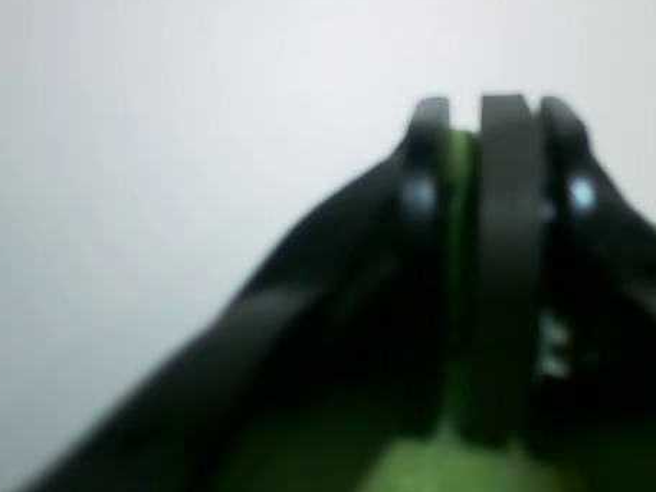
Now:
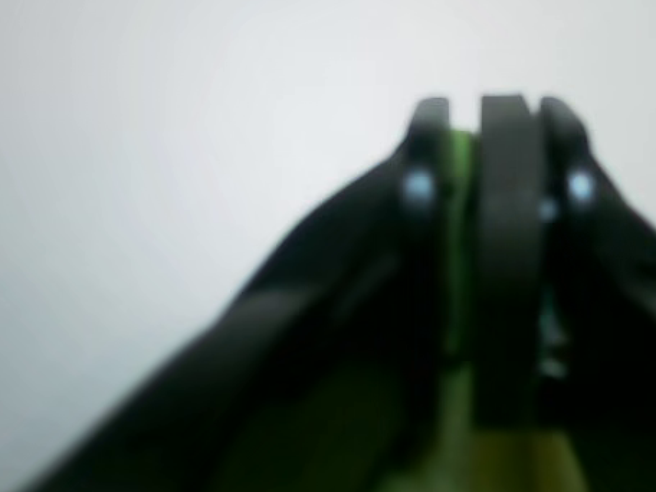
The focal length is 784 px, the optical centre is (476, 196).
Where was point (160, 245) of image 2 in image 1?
[185, 251]
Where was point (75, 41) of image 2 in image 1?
out of view
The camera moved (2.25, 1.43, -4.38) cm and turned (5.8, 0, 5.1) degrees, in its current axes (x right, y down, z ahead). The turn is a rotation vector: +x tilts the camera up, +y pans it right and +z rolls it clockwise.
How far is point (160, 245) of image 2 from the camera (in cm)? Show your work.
In image 1: (185, 251)
Lens distortion: small
Corrected for the turn = (185, 251) rotated by (-5.8, 0, -5.1) degrees = (191, 358)
Parallax in y = 358 - 245 = 113 px
Pixels from centre = 358 - 196 = 162 px
Depth = (focal length × move down - pixels from centre × move ahead) / parallax = (784 × 1.43 - 162 × (-4.38)) / 113 = (1121.12 - (-709.56)) / 113 = 1830.68 / 113 = 16.2 cm
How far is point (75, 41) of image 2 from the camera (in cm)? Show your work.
In image 1: out of view, so can't triangulate
Estimated depth ≈ 17.5 cm
